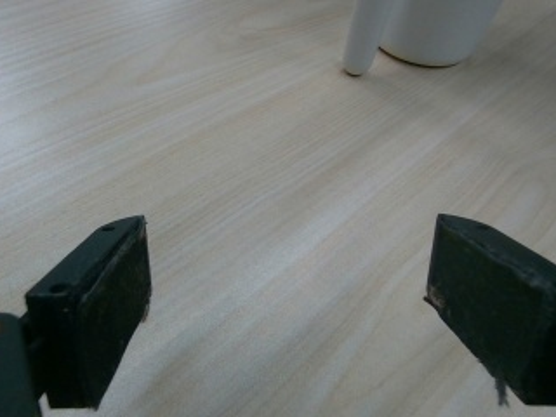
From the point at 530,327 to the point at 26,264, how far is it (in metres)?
0.149

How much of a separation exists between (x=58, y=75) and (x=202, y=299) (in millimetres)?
156

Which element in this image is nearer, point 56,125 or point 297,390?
point 297,390

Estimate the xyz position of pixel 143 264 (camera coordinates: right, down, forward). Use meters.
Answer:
(-0.034, 0.014, 0.093)

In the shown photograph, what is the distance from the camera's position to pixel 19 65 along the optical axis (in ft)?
0.662

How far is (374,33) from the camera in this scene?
8.03 inches

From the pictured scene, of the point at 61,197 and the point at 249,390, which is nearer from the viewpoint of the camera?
the point at 249,390

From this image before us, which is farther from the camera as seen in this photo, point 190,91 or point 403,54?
point 403,54

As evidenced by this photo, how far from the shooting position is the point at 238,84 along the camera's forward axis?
0.698 feet

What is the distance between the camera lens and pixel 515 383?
0.070m

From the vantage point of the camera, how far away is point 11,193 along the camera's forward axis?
0.149 m

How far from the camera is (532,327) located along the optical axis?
6.6 cm

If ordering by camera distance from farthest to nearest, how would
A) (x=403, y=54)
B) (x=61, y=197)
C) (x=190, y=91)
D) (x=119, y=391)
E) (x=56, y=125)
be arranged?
(x=403, y=54)
(x=190, y=91)
(x=56, y=125)
(x=61, y=197)
(x=119, y=391)

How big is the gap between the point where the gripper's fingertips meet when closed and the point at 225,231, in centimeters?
4.4

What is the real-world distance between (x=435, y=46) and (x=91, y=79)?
201 mm

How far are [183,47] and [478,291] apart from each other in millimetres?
216

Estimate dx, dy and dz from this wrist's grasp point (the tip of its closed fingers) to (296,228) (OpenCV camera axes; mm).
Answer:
(3, 1, 42)

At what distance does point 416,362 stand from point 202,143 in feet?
0.420

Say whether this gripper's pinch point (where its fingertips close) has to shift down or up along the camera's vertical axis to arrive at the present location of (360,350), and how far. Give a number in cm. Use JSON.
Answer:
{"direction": "down", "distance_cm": 4.0}

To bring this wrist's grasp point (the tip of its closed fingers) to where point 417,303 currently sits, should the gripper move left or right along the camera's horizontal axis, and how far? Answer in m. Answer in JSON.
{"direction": "right", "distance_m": 0.047}

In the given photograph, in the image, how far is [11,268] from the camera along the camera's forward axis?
0.129 meters

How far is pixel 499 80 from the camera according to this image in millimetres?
245

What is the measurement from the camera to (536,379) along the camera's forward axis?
0.067 m

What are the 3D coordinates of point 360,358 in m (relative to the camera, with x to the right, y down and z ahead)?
(0.027, 0.050, 0.126)

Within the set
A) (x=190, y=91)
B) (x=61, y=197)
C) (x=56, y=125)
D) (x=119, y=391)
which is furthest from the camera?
(x=190, y=91)

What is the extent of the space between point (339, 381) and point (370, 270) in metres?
0.044

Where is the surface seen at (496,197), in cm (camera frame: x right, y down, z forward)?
(10.2, -0.5, 18.0)
